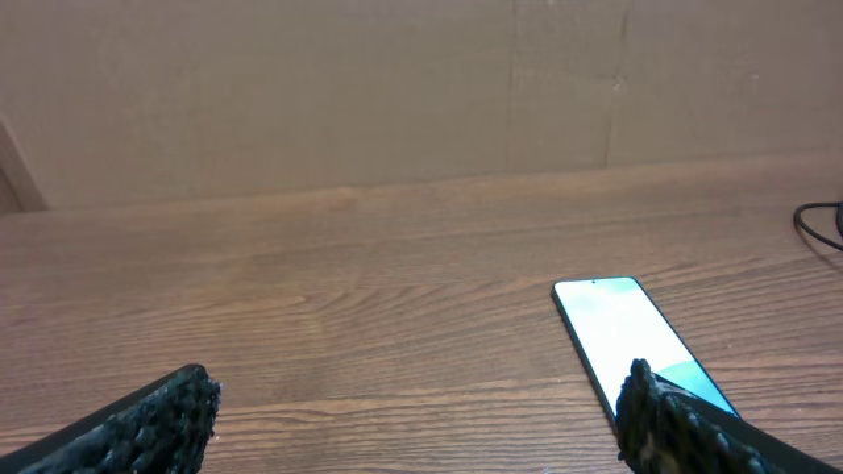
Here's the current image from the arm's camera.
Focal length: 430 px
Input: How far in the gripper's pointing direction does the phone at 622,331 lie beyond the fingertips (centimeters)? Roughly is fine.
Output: Roughly 19 cm.
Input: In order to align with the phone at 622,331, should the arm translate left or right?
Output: Hmm, right.
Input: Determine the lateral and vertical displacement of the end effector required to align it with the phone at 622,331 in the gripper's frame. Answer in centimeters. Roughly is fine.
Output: The gripper should go 15 cm to the right and 13 cm down.
